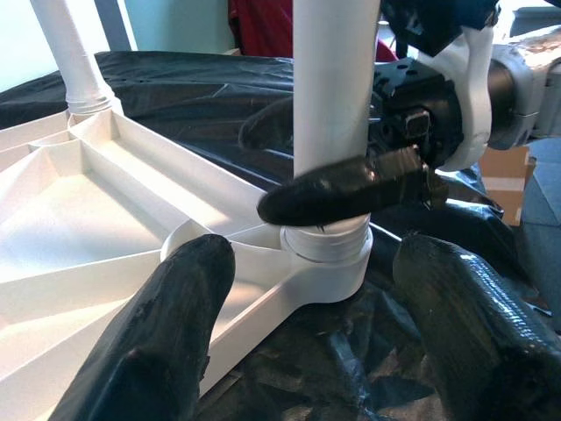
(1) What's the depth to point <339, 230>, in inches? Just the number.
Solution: 7.1
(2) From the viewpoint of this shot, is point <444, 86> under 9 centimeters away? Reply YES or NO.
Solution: NO.
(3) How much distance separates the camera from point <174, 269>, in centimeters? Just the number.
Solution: 7.7
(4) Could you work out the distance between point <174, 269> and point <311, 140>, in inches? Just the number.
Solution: 4.2
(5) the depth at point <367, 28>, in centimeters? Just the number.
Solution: 13.8
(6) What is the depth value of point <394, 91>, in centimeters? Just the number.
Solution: 16.2
